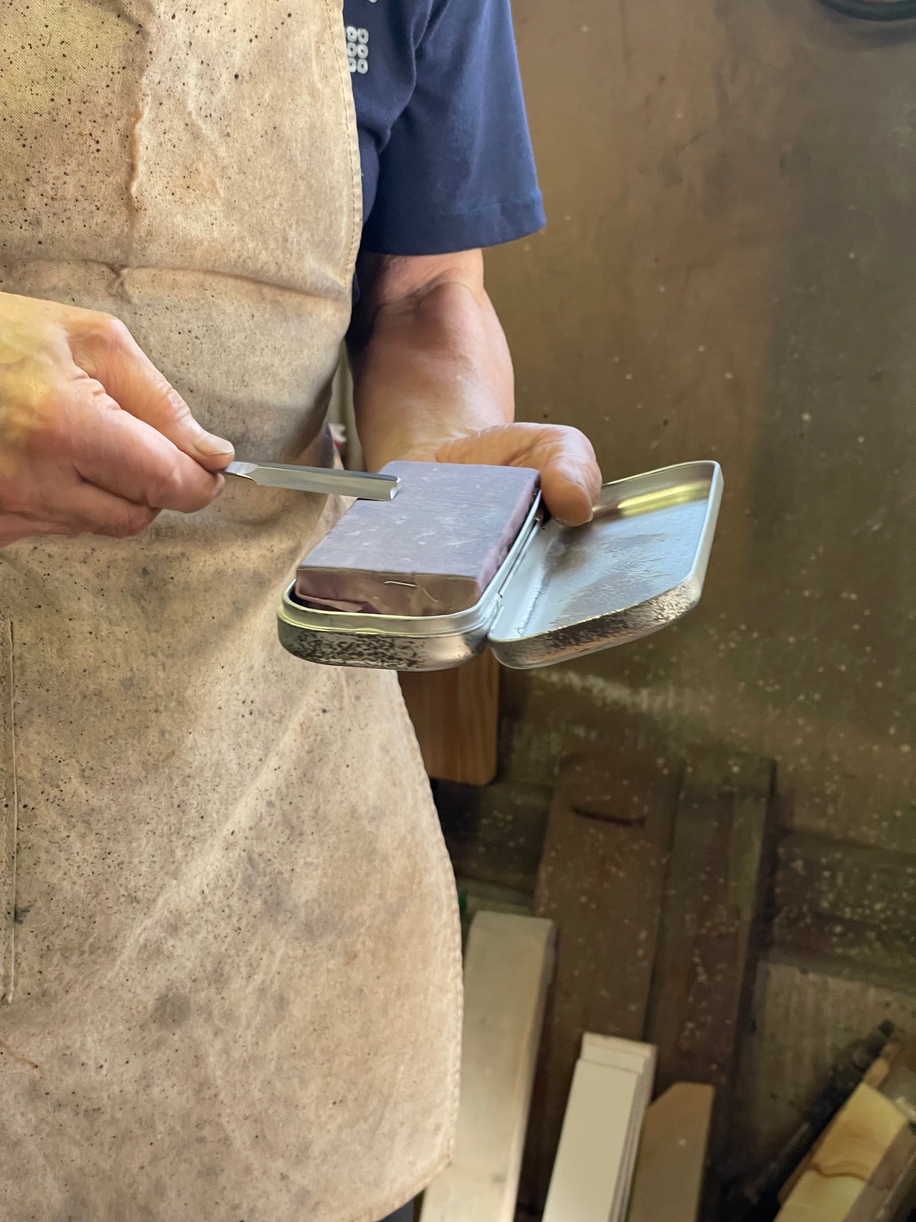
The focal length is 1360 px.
Next: overall length of the hinged metal tin near x=549, y=586. (Unit: mm) Tell me briefly. Answer: around 184 millimetres
Next: overall length of the purple sharpening stone near x=420, y=540. (Unit: mm) Tell me briefly. Answer: around 110 millimetres
For a 30 millimetres opening, is the purple sharpening stone near x=420, y=540 narrow enough? (yes/no) Answer: no
Give me the width of the metal chisel near x=317, y=479, please. (Unit: mm) Answer in a sentence. Answer: That'd be about 11 millimetres.
For the log: distance between the purple sharpening stone near x=420, y=540 and the hinged metal tin near x=549, y=586? (Unit: mm) Tell me briefly. Answer: Straight line: 79 millimetres.
